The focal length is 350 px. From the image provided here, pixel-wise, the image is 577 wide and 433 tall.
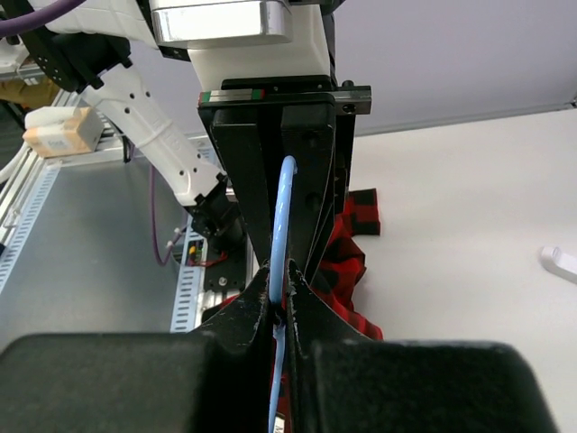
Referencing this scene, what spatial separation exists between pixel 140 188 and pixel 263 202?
0.66 meters

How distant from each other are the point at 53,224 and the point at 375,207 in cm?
65.1

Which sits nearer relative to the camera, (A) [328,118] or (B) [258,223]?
(A) [328,118]

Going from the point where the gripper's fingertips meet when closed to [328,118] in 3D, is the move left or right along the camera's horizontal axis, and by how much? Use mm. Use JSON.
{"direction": "right", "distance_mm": 20}

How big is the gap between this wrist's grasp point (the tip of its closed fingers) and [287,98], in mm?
72

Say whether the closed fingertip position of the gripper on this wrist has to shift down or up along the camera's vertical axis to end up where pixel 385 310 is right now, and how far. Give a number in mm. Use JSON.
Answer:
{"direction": "down", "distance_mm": 117}

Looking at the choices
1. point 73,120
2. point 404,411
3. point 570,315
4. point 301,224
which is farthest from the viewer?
point 73,120

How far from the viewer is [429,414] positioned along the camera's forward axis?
1.18 inches

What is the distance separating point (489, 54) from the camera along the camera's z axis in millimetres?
690

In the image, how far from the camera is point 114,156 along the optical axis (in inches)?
32.22

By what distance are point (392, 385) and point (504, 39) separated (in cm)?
83.4

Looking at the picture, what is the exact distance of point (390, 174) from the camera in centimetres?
68.3

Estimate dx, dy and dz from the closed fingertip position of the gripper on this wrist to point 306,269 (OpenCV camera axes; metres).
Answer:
(0.014, 0.008, 0.052)

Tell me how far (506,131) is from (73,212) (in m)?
0.91

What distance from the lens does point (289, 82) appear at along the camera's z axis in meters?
0.15

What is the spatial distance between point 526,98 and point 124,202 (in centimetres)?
90.2

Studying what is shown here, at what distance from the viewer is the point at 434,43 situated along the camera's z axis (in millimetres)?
670

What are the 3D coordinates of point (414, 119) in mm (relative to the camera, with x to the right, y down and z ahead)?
(291, -230, 812)

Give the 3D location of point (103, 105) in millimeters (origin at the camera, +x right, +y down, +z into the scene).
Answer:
(-225, -138, 425)

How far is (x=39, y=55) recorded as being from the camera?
1.269 ft

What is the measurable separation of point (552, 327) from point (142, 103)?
0.62m

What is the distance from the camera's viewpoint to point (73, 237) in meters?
0.70

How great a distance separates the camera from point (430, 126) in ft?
2.56

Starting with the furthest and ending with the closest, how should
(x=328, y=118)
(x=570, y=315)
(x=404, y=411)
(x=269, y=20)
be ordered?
1. (x=570, y=315)
2. (x=328, y=118)
3. (x=269, y=20)
4. (x=404, y=411)

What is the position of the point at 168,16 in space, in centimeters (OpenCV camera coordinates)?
(-3.7, -6.3, 10.8)

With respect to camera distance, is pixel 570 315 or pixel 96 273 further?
pixel 96 273

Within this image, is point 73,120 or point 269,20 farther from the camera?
point 73,120
